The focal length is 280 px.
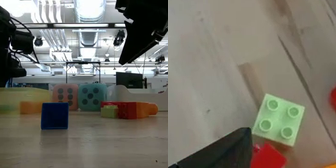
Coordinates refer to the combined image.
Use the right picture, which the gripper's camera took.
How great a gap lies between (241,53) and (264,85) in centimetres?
3.4

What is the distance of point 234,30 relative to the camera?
24.8 centimetres

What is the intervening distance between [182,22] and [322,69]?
0.401ft

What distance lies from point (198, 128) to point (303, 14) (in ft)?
0.45

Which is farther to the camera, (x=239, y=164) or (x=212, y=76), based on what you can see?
(x=212, y=76)

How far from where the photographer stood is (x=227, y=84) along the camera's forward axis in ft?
0.76

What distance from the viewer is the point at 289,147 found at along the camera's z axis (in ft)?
0.66

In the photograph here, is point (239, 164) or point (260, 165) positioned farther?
point (260, 165)

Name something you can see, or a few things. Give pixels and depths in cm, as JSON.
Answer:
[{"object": "light green block", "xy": [278, 118], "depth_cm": 20.2}]

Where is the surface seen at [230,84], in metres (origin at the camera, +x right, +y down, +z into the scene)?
(-0.016, 0.001, 0.231)

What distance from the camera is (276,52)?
0.24 metres

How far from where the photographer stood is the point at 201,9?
253 millimetres

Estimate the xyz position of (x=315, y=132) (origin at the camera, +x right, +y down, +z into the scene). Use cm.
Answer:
(5.1, 3.9, 22.0)

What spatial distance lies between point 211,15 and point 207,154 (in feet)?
0.61

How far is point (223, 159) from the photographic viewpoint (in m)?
0.08

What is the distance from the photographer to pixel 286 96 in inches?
9.02

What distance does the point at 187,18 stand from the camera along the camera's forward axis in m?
0.25

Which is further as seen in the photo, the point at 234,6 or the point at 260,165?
the point at 234,6
